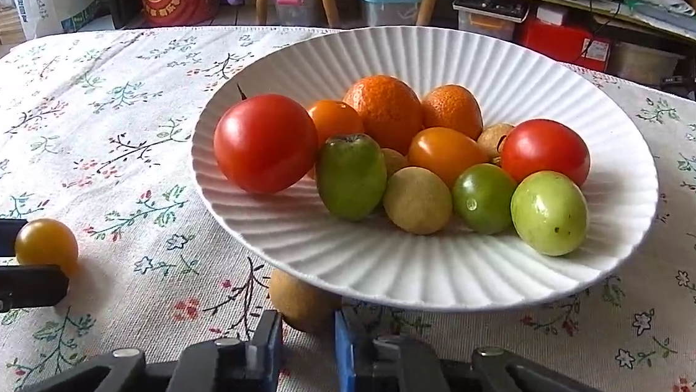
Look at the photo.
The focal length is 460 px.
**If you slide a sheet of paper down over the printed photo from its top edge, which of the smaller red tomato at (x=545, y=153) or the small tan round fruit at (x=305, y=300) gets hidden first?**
the smaller red tomato

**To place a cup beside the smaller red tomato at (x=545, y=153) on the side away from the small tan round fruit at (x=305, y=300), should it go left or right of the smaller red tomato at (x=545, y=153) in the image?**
right

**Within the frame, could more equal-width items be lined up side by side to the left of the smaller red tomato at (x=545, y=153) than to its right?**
yes

